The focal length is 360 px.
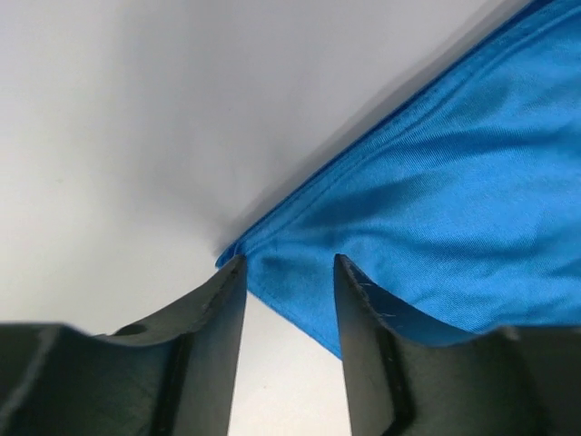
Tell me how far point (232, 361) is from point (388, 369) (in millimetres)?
60

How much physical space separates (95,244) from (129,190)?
0.112ft

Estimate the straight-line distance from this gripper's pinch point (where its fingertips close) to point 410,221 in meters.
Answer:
0.057

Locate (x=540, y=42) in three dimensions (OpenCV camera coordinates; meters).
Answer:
(0.084, -0.057, 0.117)

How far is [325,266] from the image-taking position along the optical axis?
0.546ft

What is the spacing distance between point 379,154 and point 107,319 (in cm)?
15.4

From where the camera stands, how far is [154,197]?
0.466 feet

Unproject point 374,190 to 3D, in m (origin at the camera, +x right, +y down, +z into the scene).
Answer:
(0.035, -0.010, 0.145)

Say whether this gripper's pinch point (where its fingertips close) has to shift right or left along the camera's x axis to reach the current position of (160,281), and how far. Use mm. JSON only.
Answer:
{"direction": "left", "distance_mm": 59}

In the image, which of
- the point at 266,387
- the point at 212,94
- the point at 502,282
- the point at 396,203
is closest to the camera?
the point at 212,94

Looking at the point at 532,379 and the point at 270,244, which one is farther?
the point at 270,244

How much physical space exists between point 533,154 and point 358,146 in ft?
0.233

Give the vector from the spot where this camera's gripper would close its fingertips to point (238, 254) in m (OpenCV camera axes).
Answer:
(-0.021, 0.000, 0.008)

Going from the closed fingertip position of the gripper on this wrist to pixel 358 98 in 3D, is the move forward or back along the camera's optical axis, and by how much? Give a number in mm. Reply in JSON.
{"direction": "back", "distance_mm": 26}

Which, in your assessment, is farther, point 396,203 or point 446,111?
point 396,203

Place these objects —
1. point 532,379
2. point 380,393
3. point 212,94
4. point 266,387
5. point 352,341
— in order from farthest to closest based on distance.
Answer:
point 266,387 > point 212,94 > point 352,341 > point 380,393 > point 532,379

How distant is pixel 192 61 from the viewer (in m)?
0.115

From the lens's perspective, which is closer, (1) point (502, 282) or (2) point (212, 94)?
(2) point (212, 94)

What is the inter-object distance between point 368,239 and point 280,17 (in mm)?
95

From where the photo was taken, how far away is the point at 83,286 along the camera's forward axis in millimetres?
166

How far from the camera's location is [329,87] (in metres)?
0.121

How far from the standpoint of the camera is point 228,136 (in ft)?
0.423

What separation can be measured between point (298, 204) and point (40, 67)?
99mm

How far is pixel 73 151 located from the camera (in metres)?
0.130

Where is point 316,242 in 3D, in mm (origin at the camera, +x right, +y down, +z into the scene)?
(12, 12, 159)

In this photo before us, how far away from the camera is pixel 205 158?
13.4 cm

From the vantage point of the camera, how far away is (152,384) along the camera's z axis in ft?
0.176
